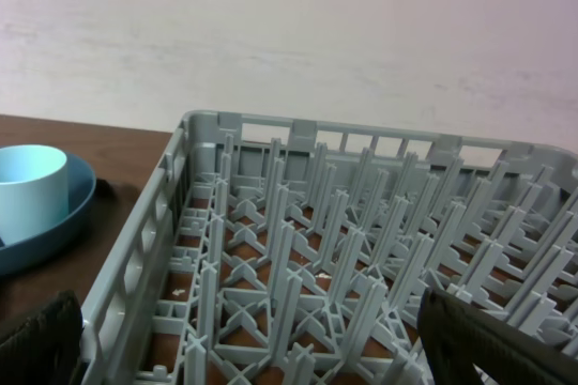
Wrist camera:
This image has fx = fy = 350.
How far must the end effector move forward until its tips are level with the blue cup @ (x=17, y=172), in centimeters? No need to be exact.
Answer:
around 23 centimeters
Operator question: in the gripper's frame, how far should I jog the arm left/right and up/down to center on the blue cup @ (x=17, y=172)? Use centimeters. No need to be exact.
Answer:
21 centimeters left and 5 centimeters down
